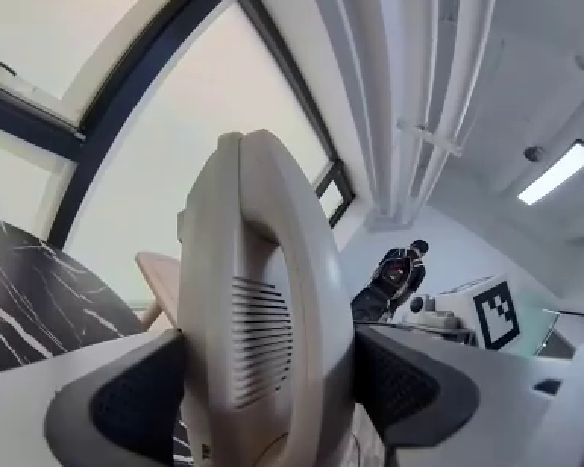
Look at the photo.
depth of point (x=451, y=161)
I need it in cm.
328.4 cm
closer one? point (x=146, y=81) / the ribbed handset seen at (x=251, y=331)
the ribbed handset seen at (x=251, y=331)
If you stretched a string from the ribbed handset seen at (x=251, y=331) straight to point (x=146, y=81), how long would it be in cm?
84.6 cm
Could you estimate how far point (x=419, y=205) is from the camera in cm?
230.6 cm
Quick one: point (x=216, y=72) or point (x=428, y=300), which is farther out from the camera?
point (x=216, y=72)
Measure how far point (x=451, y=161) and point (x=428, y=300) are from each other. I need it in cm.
413.2 cm
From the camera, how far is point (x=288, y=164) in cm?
10.4 cm
